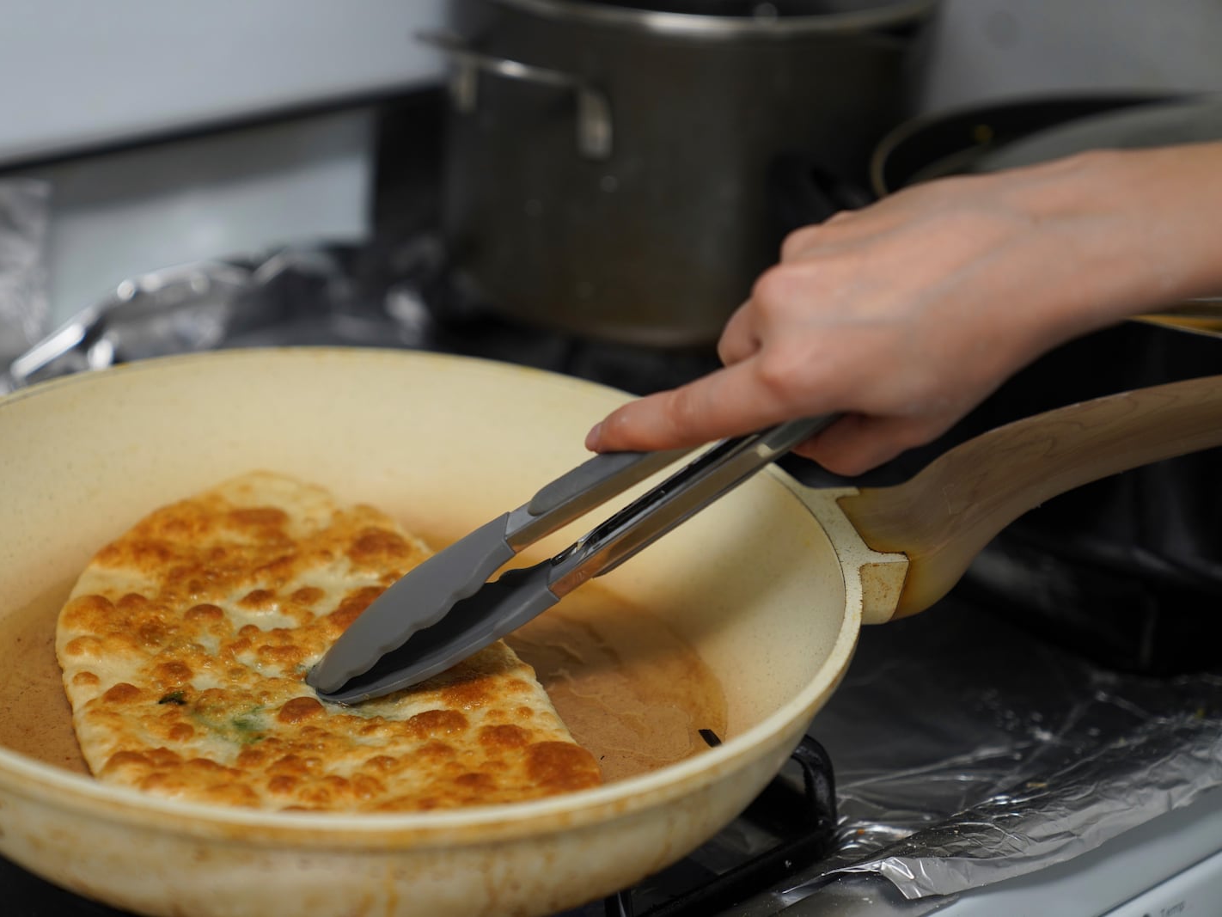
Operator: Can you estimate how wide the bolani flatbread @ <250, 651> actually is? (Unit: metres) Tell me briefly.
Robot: The bolani flatbread @ <250, 651> is approximately 0.100 meters in width.
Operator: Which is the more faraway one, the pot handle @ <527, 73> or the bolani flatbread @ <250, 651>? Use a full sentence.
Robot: Out of the pot handle @ <527, 73> and the bolani flatbread @ <250, 651>, the one further from the camera is the pot handle.
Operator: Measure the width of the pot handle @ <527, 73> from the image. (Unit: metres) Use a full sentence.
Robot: A grasp on the pot handle @ <527, 73> requires a jaw opening of about 0.035 meters.
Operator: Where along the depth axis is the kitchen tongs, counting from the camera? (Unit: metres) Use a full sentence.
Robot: In camera coordinates, the kitchen tongs have a depth of 0.607 meters.
